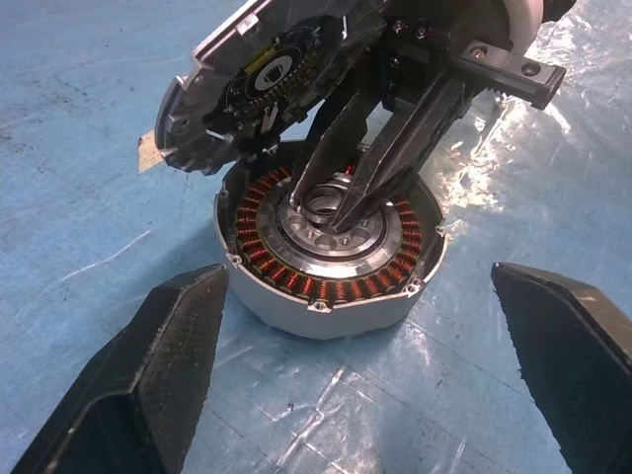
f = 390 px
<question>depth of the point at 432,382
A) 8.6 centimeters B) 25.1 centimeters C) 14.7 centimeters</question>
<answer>C</answer>
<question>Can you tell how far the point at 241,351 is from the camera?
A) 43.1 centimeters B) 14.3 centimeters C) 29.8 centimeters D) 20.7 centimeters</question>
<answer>B</answer>
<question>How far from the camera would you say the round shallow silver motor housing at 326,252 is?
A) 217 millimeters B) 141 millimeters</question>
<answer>B</answer>
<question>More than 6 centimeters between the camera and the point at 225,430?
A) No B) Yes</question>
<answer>B</answer>
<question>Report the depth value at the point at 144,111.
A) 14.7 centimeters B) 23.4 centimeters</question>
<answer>B</answer>
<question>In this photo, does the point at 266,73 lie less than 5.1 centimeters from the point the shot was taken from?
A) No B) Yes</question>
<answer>A</answer>
